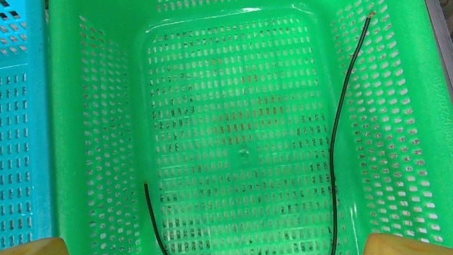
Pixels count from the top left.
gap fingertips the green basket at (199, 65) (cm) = 23.7
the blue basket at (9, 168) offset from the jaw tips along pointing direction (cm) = 19.2
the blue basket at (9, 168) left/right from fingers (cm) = 20.9 to the left
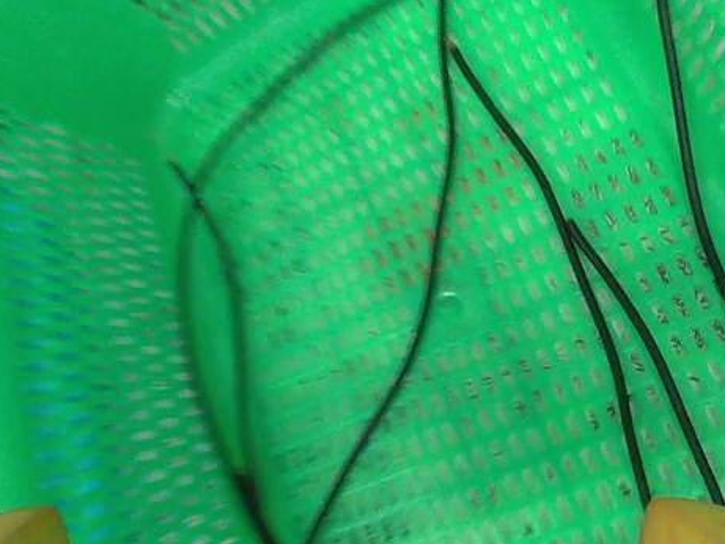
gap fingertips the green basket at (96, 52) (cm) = 23.9
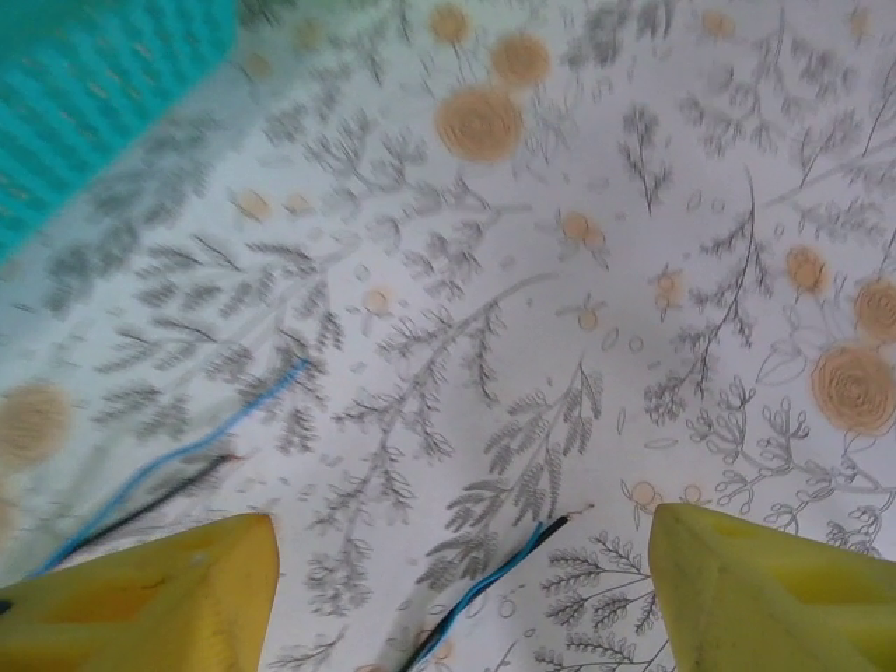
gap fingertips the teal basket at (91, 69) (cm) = 18.1
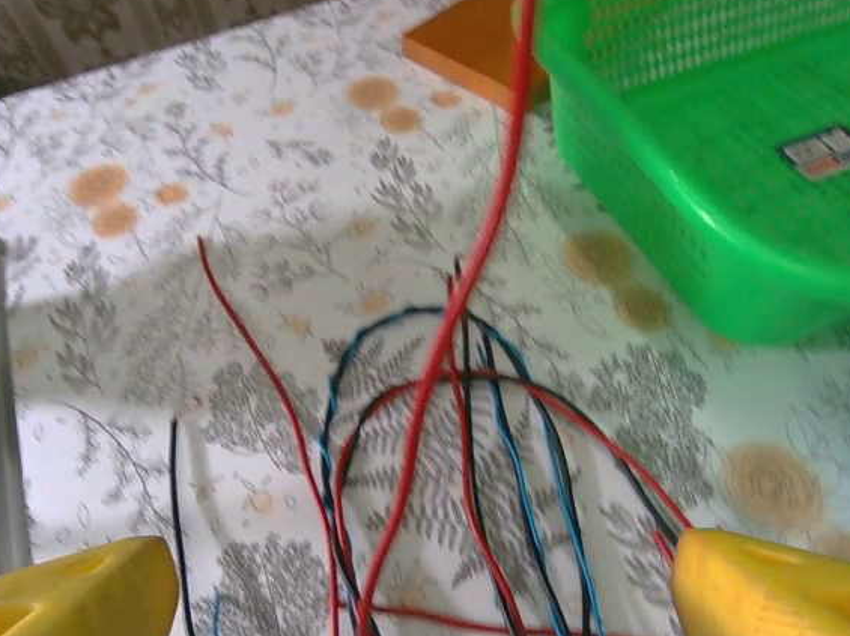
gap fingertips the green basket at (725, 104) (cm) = 41.7
